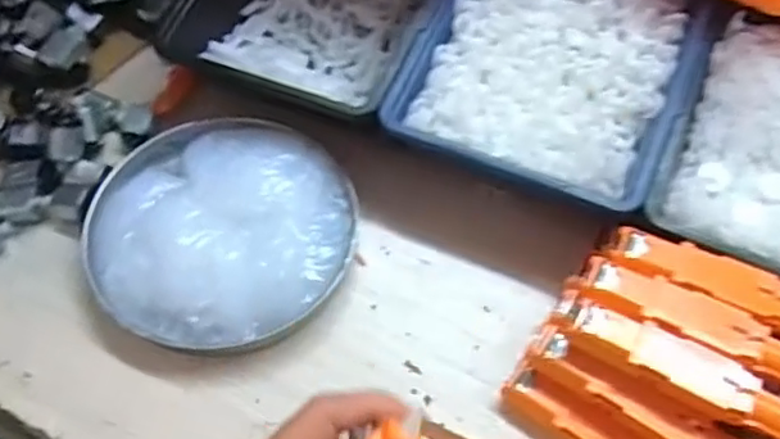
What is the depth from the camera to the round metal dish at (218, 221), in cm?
41.8
